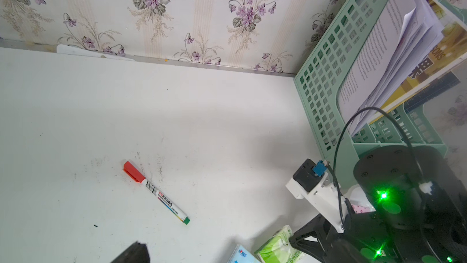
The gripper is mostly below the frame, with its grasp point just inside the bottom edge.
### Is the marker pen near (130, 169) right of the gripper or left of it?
Left

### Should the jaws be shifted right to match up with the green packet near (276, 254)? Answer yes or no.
Yes

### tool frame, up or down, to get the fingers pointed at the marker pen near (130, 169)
Down

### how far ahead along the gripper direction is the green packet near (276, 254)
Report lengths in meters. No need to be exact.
0.14 m

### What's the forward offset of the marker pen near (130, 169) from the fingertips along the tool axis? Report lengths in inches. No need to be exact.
8 in

